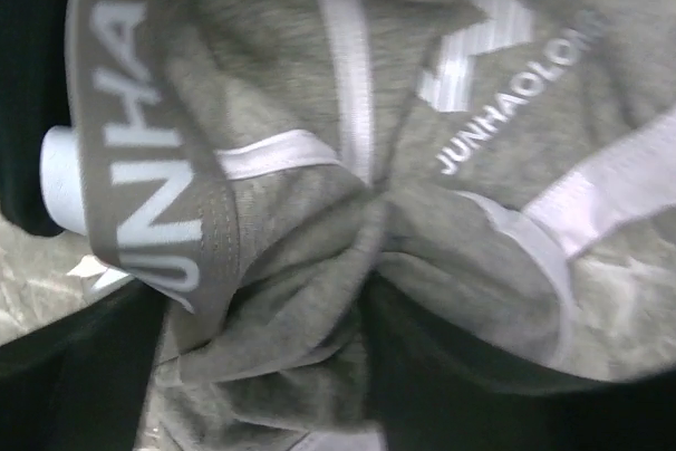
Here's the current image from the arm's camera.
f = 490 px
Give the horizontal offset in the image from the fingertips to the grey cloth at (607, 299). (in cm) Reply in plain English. My estimate is 10.1cm right.
